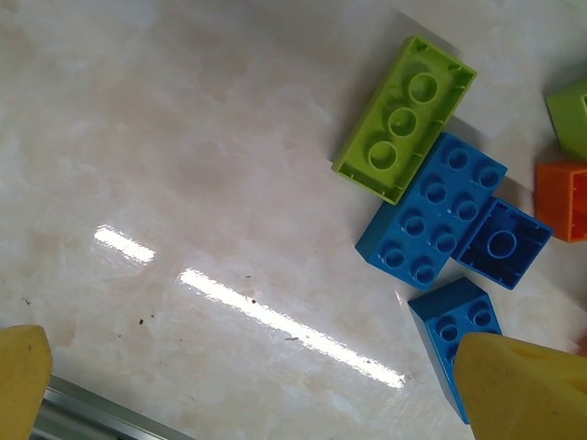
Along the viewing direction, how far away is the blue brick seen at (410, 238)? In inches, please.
That's 6.9 in.

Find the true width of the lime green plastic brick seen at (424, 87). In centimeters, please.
Close to 3.2 cm.

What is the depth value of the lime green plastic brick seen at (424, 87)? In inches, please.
Somewhere near 6.7 in.

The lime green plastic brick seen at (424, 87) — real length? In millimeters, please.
Probably 62 mm.

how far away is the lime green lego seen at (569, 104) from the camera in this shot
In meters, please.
It's roughly 0.168 m from the lens.

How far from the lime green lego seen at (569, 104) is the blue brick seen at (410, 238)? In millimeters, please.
I get 86 mm.

